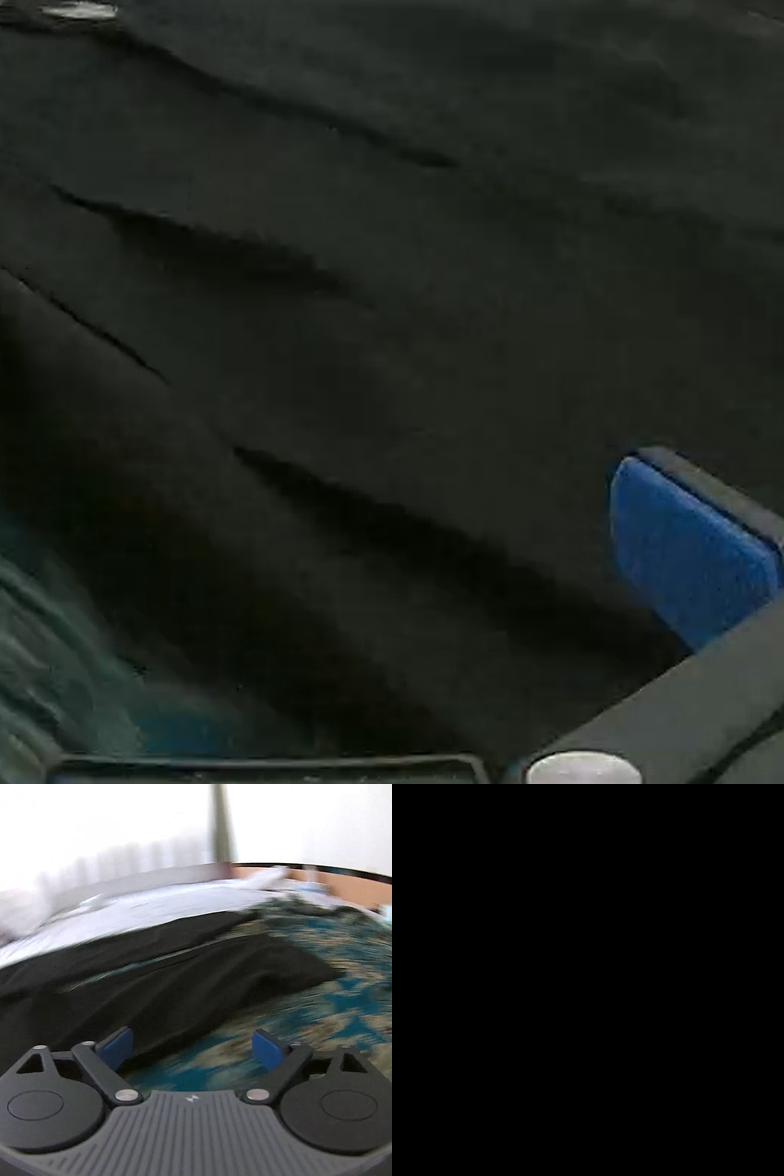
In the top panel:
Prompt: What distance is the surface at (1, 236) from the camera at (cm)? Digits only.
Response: 25.9

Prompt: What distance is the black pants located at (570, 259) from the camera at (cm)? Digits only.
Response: 30.3

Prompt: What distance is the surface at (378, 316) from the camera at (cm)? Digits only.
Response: 27.0

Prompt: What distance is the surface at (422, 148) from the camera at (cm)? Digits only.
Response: 32.5

